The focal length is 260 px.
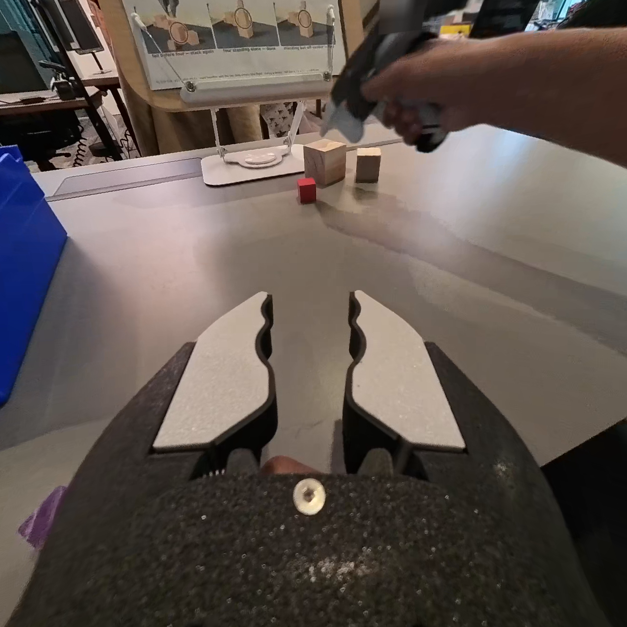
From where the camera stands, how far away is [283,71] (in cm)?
37.6

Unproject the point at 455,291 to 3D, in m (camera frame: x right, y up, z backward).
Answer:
(0.138, 0.021, -0.255)

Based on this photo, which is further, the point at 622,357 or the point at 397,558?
the point at 622,357

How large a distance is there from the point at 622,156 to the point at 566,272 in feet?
0.34

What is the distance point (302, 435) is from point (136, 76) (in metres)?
0.47

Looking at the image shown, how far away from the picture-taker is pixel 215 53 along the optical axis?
1.147 feet

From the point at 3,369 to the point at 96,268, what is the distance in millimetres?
143

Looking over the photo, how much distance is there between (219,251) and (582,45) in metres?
0.35

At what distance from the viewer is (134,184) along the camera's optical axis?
0.48 m

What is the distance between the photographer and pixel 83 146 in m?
2.44

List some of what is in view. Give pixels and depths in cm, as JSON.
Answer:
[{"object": "small red cube", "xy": [306, 190], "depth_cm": 38.7}, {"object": "blue bin", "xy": [24, 271], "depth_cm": 24.7}, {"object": "table", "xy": [441, 271], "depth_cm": 27.7}]

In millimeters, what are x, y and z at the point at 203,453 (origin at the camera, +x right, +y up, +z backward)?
(-25, -32, -61)

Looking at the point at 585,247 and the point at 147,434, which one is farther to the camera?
the point at 585,247

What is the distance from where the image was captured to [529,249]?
0.976ft

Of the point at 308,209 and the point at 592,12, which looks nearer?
the point at 308,209

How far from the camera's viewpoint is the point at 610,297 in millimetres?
242

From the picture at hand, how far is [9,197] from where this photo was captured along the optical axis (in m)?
0.25

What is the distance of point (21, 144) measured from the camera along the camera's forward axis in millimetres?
1885
